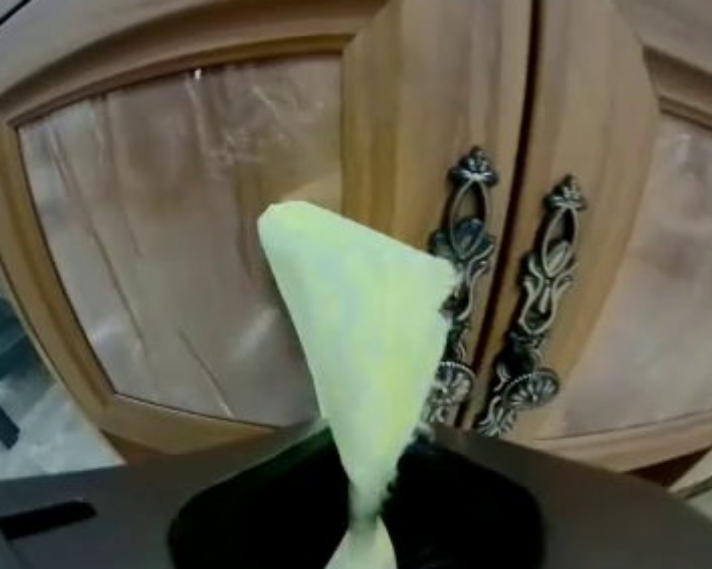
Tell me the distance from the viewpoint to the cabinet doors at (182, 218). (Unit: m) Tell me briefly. From the viewpoint of this photo, the cabinet doors at (182, 218) is 0.107 metres away.
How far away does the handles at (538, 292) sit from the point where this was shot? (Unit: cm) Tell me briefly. The handles at (538, 292) appears at a camera distance of 9.3 centimetres.
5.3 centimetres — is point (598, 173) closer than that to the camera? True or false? false
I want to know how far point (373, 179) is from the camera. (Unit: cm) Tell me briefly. From the viewpoint of this photo, point (373, 179) is 8.7 centimetres away.
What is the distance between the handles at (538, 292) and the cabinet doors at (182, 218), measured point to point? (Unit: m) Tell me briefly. The distance separating the handles at (538, 292) and the cabinet doors at (182, 218) is roughly 0.132 metres.
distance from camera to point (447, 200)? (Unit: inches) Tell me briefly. The distance from the camera to point (447, 200) is 3.3 inches.
